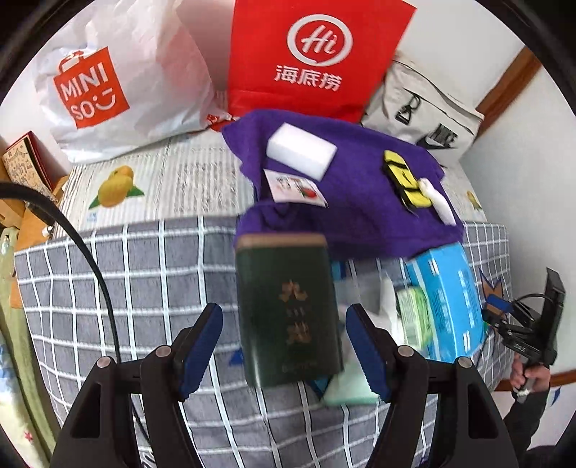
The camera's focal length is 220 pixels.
Operator: What is the Euclidean distance between the purple towel @ x=360, y=202 and the dark green tin @ x=288, y=310?
Robot: 19 cm
Operator: Jaw opening for the dark green tin @ x=288, y=310?
Robot: 8 cm
Operator: Report the depth value at the dark green tin @ x=288, y=310.
Robot: 16 cm
